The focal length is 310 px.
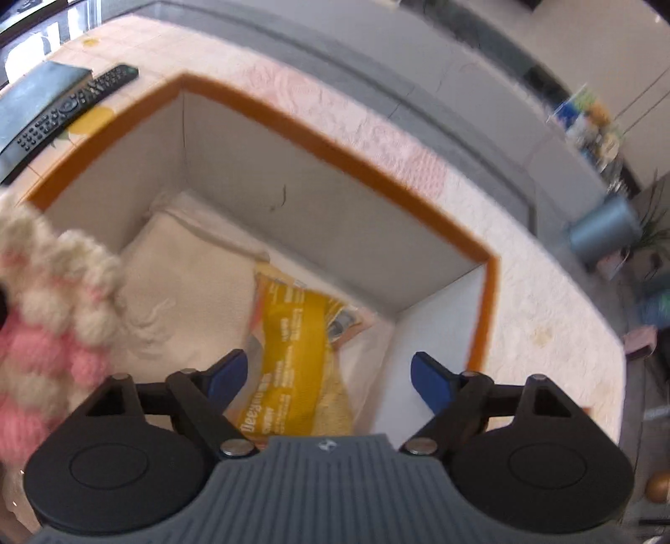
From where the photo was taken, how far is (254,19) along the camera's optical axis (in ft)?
3.71

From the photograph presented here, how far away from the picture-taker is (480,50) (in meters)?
1.10

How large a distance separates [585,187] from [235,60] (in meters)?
1.64

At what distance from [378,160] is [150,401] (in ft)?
1.13

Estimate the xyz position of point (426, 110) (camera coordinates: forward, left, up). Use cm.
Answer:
(119.0, -42.4, 75.3)

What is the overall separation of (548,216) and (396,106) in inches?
35.40

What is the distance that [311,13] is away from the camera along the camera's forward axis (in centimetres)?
110.0

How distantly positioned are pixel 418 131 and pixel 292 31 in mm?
824

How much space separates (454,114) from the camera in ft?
4.15

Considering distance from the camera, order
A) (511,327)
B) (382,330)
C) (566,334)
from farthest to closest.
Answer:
(566,334) > (511,327) > (382,330)

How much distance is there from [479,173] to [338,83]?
26.83 inches

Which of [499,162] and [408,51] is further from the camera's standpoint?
[499,162]

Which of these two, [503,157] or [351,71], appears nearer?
[351,71]

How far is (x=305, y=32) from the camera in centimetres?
118.5

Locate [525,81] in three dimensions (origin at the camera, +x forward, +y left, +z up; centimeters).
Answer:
(111.2, -98.9, 101.3)

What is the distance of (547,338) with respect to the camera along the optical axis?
0.35 meters

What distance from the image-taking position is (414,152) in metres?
0.38

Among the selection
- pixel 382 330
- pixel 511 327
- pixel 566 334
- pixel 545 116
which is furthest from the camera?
pixel 545 116

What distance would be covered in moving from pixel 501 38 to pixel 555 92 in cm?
38.3

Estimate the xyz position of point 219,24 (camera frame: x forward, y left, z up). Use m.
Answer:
(1.049, 0.527, 1.228)

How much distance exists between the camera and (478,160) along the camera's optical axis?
3.868 ft

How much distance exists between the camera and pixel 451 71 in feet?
3.60

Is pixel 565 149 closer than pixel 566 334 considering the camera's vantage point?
No
